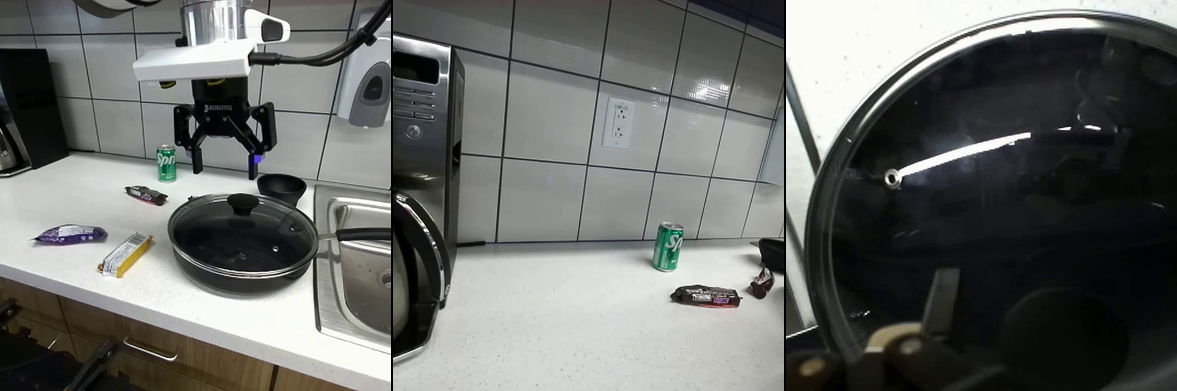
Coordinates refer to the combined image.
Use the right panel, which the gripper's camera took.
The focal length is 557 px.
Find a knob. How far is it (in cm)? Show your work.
Location: (1067, 342)
Opposite edges: (1009, 310), (1118, 374)
Apparent span = sqrt((1118 - 1009)^2 + (374 - 310)^2) = 126 px
Real span: about 5.6 cm
Distance = focal length * real span / apparent span = 557 * 5.6 / 126 = 24.8 cm
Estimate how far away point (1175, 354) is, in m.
0.369
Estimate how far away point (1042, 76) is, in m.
0.316
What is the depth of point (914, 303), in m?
0.366
